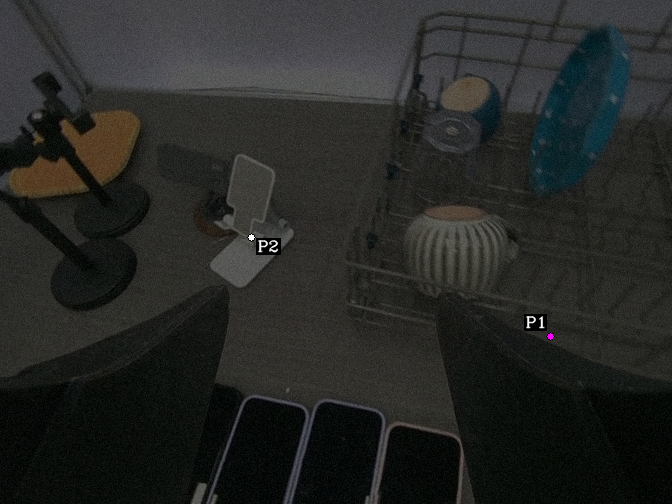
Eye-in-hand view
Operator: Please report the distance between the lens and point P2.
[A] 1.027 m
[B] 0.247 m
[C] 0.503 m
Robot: [C]
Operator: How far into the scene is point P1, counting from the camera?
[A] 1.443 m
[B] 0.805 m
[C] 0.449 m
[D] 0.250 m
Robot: [C]
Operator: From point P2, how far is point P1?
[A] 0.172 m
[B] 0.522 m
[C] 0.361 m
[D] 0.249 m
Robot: [C]
